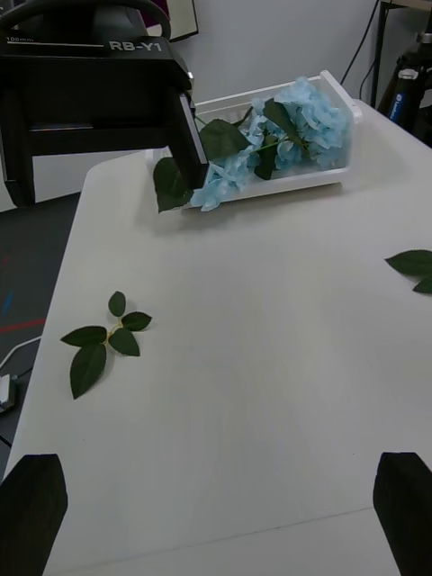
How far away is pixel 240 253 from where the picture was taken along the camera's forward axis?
56.7 cm

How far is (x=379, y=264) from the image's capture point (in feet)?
1.61

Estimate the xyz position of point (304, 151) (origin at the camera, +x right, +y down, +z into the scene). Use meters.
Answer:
(0.172, -0.254, 0.649)

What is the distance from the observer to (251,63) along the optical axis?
1982 mm

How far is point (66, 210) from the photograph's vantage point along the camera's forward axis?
2.50m

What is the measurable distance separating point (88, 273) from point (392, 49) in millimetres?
2247

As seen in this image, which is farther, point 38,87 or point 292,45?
point 292,45

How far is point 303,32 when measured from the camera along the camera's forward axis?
1.90m

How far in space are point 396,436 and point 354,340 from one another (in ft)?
0.37

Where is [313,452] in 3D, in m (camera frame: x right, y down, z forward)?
(0.099, 0.158, 0.339)

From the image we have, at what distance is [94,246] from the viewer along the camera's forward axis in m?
0.67

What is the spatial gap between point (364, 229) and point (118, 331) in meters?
0.40

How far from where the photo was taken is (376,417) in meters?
0.35

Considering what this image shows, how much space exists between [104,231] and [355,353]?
1.677 feet

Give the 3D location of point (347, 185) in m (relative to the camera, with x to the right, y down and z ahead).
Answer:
(0.246, -0.187, 0.636)

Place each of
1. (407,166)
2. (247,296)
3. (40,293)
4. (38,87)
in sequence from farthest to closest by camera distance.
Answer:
(40,293), (407,166), (247,296), (38,87)

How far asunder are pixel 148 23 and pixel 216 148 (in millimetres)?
1577

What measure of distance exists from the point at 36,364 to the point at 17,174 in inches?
14.75

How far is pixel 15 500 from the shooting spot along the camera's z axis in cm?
7.2

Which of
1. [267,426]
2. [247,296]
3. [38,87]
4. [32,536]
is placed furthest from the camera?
[247,296]

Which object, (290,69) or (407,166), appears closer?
(407,166)

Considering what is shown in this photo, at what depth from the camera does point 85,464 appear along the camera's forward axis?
1.240 ft
